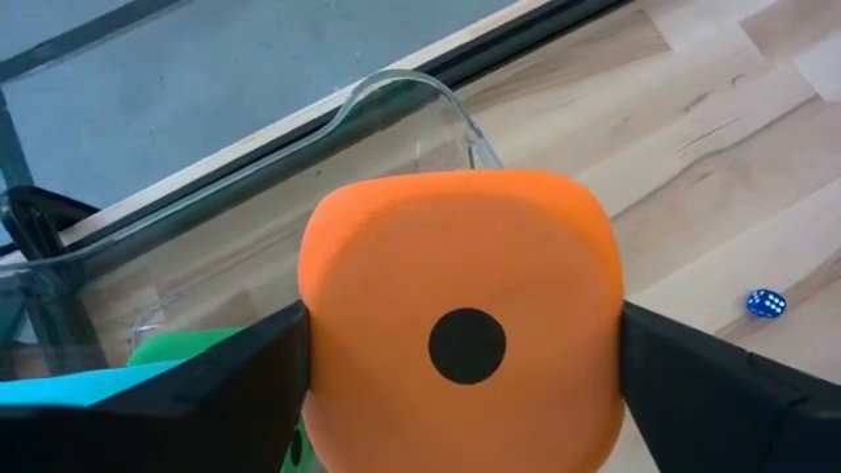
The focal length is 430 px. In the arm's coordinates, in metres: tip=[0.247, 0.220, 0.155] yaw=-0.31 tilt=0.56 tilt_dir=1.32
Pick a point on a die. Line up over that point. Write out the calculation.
Die: pixel (766, 301)
Where the gripper would land: (463, 314)
Gap right in the picture ≈ 0.196 m
Gap up in the picture ≈ 0.012 m
Picture right, in the arm's axes = (cos(yaw), sin(yaw)) = (cos(-0.31), sin(-0.31)) = (0.952, -0.305)
Picture up, in the arm's axes = (-sin(yaw), cos(yaw)) = (0.305, 0.952)
Move = gap right × picture right + gap up × picture up = 0.196 × (0.952, -0.305) + 0.012 × (0.305, 0.952) = (0.190, -0.048) m
Target = tip + move = (0.247, 0.220) + (0.190, -0.048) = (0.437, 0.172) m
Length of the move = √(0.190² + (-0.048)²) = 0.196 m
Already lined up (within 0.02 m)? 0.196 ≥ 0.02, so no
